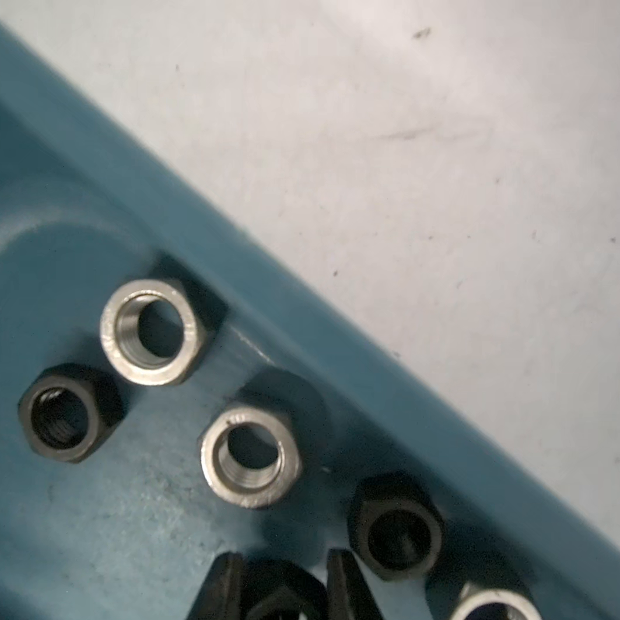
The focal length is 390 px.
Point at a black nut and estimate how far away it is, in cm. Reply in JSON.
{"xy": [72, 412], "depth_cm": 10.4}
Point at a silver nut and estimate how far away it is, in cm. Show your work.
Pixel: (149, 370)
Edge pixels: (123, 285), (179, 382)
Apparent span = sqrt((179 - 123)^2 + (382 - 285)^2) = 112 px
True span ≈ 2.5 cm
Depth = focal length * true span / apparent span = 390 * 2.5 / 112 = 8.7 cm
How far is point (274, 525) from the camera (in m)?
0.107
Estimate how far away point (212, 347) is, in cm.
10.3
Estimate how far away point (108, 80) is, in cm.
9.8
